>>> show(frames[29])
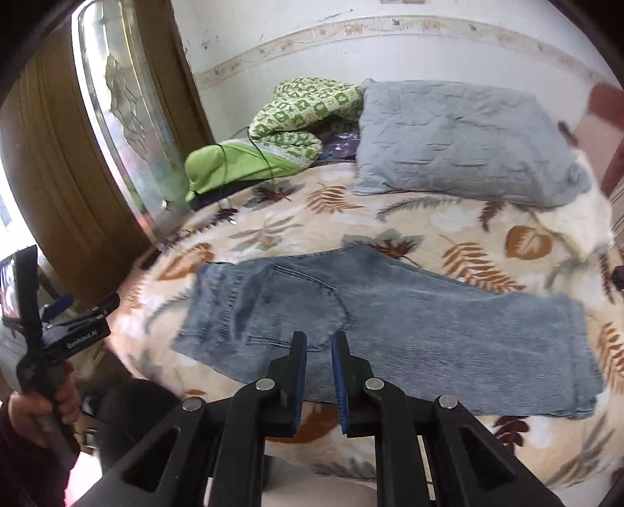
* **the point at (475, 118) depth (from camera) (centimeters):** 39.7
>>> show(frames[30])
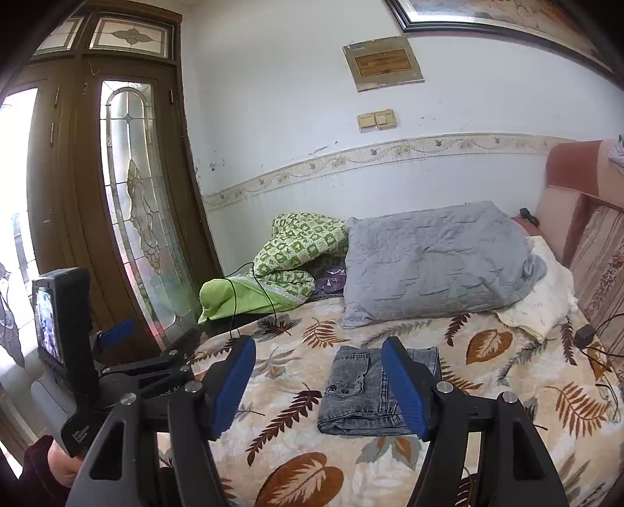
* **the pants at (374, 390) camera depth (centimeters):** 40.4
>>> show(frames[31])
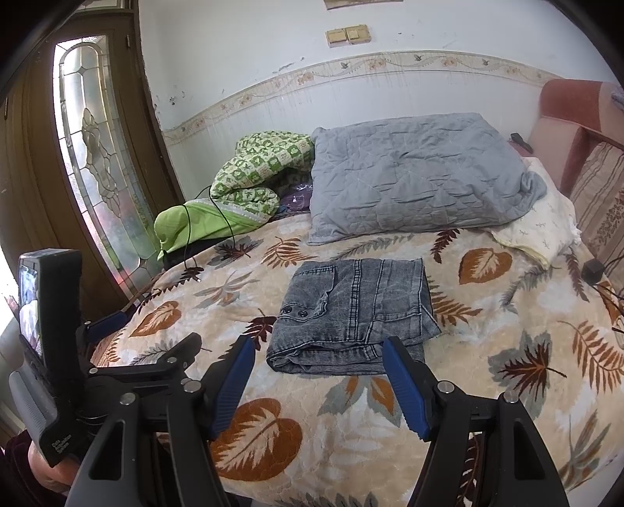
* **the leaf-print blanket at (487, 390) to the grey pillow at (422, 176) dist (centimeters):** 48.4
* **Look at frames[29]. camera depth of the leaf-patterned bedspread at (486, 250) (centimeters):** 37.0
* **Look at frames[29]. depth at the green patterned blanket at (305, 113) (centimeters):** 58.6
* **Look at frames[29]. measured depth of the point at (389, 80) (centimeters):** 65.9
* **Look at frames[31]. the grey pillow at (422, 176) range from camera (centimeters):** 50.6
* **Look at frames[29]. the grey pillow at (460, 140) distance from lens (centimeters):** 41.0
